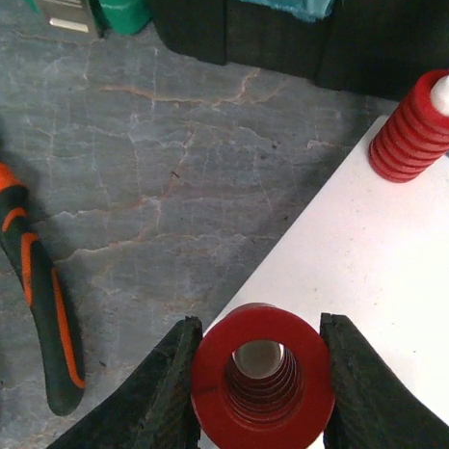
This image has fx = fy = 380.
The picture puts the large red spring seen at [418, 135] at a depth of 155 millimetres.
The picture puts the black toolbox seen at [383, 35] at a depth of 179 millimetres.
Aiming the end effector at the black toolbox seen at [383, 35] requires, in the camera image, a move up.
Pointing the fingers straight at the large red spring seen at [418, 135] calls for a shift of 61 millimetres to the right and 37 millimetres up.
